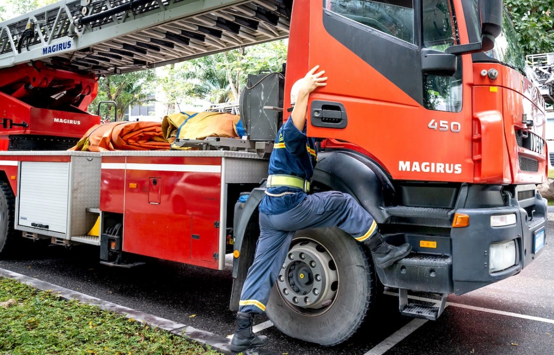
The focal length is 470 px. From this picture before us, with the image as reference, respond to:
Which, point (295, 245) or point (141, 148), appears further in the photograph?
point (141, 148)

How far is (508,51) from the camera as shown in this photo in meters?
3.67

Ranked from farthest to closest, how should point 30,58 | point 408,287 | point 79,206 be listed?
point 30,58 > point 79,206 > point 408,287

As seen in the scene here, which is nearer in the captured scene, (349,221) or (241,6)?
(349,221)

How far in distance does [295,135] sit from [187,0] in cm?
246

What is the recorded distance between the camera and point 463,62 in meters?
3.27

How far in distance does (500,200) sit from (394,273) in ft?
3.09

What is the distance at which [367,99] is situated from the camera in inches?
132

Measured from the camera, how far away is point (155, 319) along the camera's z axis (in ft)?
12.7

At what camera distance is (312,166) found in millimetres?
3529

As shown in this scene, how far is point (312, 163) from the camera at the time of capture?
140 inches

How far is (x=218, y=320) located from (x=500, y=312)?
276 cm

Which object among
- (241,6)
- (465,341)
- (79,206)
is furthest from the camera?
(79,206)

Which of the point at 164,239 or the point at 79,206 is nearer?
the point at 164,239

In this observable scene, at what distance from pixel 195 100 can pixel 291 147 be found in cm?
2096

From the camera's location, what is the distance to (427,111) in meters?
3.29

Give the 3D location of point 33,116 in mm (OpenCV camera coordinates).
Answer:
(-3615, -898, 6992)

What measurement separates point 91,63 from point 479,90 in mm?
5822

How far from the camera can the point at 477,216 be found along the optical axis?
3.09 meters

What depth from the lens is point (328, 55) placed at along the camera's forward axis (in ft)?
11.1

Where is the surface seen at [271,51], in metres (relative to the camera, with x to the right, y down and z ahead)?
(-0.17, -3.75, 14.02)

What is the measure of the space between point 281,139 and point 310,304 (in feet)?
4.10

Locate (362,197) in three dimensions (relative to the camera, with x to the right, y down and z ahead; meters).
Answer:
(0.62, 0.14, 3.39)
